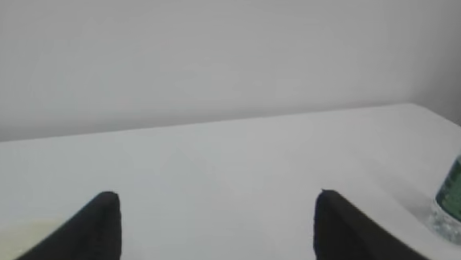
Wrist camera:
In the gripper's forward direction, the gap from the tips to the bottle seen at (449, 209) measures 27 cm.
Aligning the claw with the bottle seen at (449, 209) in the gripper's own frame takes 26 cm right and 18 cm down.
